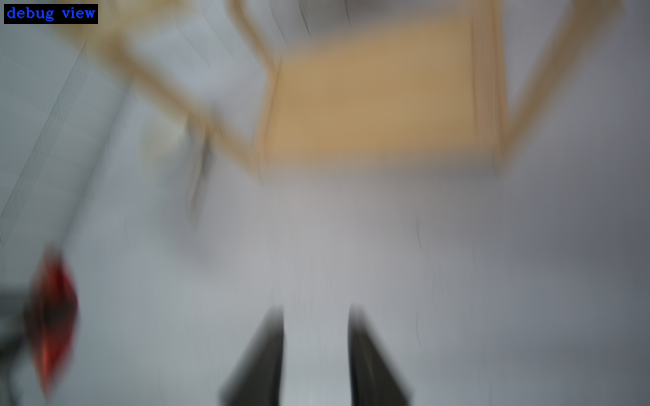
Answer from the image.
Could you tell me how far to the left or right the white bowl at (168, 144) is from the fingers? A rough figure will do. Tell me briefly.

Approximately 269 millimetres left.

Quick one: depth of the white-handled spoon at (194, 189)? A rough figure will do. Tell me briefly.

I'd estimate 387 millimetres.

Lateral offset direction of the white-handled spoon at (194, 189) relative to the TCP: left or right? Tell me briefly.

Easy: left.

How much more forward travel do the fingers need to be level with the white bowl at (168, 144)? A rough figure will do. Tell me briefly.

Something like 345 millimetres.

